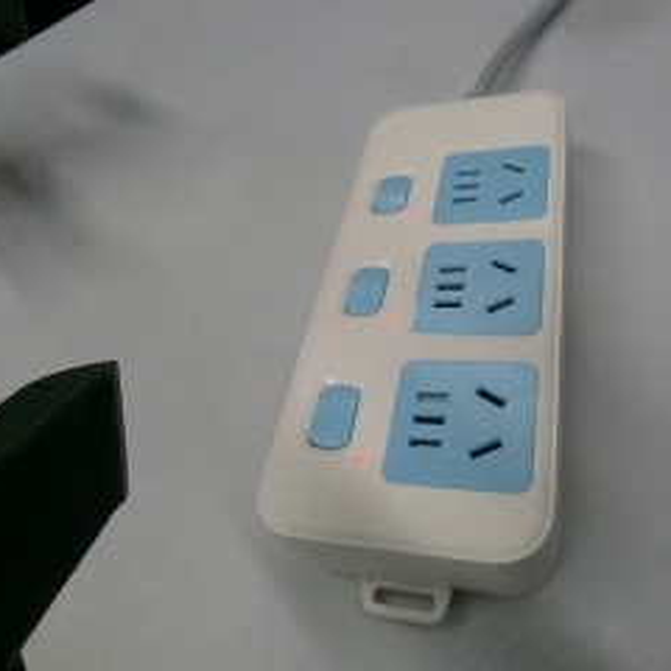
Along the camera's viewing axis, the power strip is 0.139 m out.
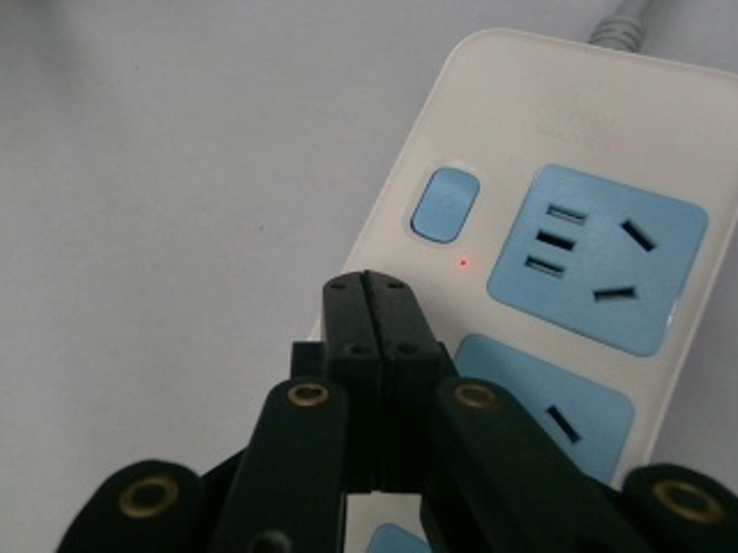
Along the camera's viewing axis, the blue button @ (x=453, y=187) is 0.116 m out.
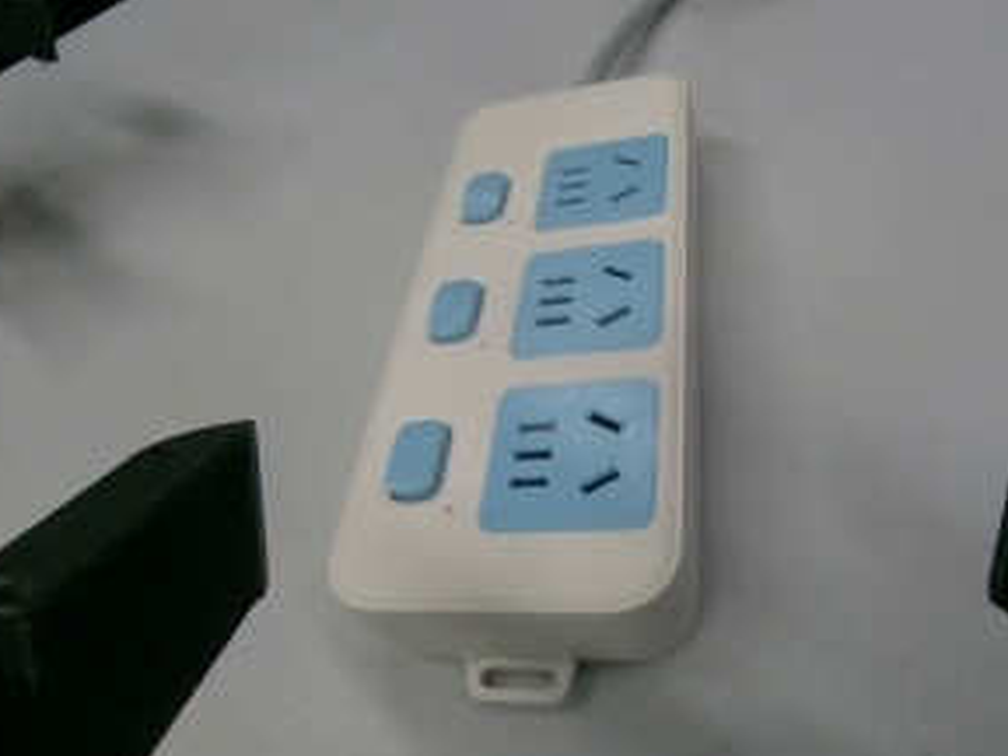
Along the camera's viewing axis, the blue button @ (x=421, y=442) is 0.163 m out.
